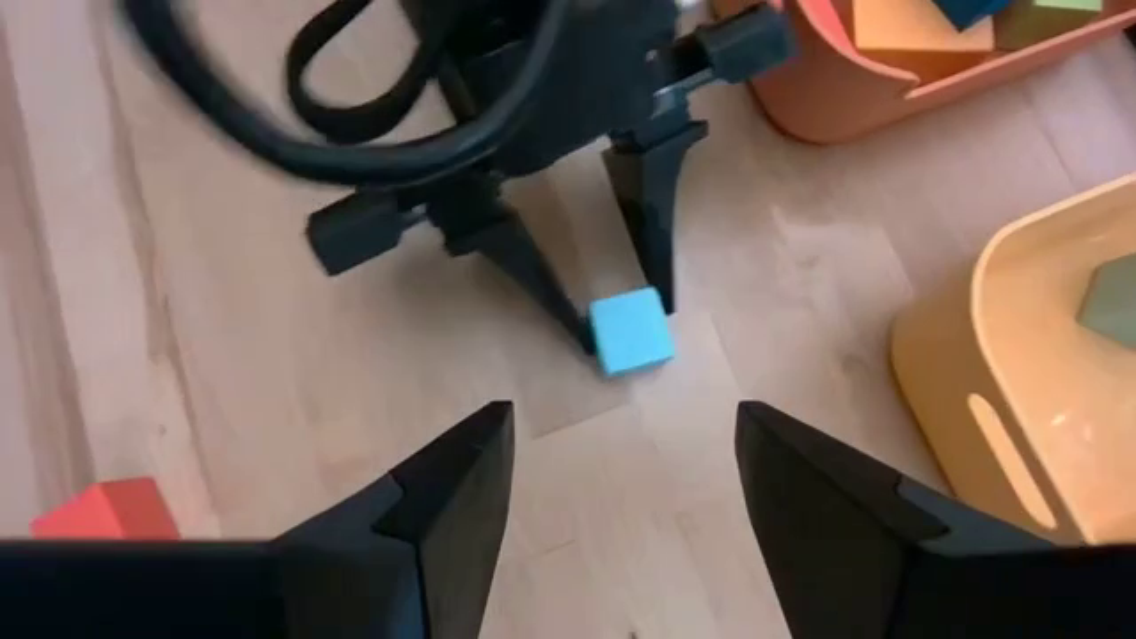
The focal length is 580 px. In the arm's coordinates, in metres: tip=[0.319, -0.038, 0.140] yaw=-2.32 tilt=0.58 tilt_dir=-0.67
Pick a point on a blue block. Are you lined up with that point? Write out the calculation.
Blue block: at (625, 316)
Where the gripper would land: (613, 439)
Offset right in the picture ≈ 0.005 m
Offset up in the picture ≈ 0.047 m
Picture right, in the arm's axes = (cos(yaw), sin(yaw)) = (cos(-2.32), sin(-2.32)) = (-0.681, -0.732)
Picture up, in the arm's axes = (-sin(yaw), cos(yaw)) = (0.732, -0.681)
Move = offset right · picture right + offset up · picture up = 0.005 · (-0.681, -0.732) + 0.047 · (0.732, -0.681) = (0.031, -0.036) m
Goal = tip + move = (0.319, -0.038) + (0.031, -0.036) = (0.350, -0.074) m
Distance to move = √(0.031² + (-0.036)²) = 0.048 m
Lined up (within 0.02 m)? 0.048 ≥ 0.02, so no
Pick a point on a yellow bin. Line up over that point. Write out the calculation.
Yellow bin: at (1062, 393)
Where the gripper would land: (613, 439)
Offset right in the picture ≈ 0.199 m
Offset up in the picture ≈ 0.020 m
Picture right, in the arm's axes = (cos(yaw), sin(yaw)) = (cos(-2.32), sin(-2.32)) = (-0.681, -0.732)
Picture up, in the arm's axes = (-sin(yaw), cos(yaw)) = (0.732, -0.681)
Move = offset right · picture right + offset up · picture up = 0.199 · (-0.681, -0.732) + 0.020 · (0.732, -0.681) = (-0.121, -0.159) m
Goal = tip + move = (0.319, -0.038) + (-0.121, -0.159) = (0.198, -0.197) m
Distance to move = √((-0.121)² + (-0.159)²) = 0.200 m
Already lined up (within 0.02 m)? 0.200 ≥ 0.02, so no
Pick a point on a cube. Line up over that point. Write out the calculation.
Cube: at (1110, 300)
Where the gripper would land: (613, 439)
Offset right in the picture ≈ 0.214 m
Offset up in the picture ≈ 0.058 m
Picture right, in the arm's axes = (cos(yaw), sin(yaw)) = (cos(-2.32), sin(-2.32)) = (-0.681, -0.732)
Picture up, in the arm's axes = (-sin(yaw), cos(yaw)) = (0.732, -0.681)
Move = offset right · picture right + offset up · picture up = 0.214 · (-0.681, -0.732) + 0.058 · (0.732, -0.681) = (-0.103, -0.196) m
Goal = tip + move = (0.319, -0.038) + (-0.103, -0.196) = (0.216, -0.234) m
Distance to move = √((-0.103)² + (-0.196)²) = 0.221 m
Already lined up (within 0.02 m)? 0.221 ≥ 0.02, so no
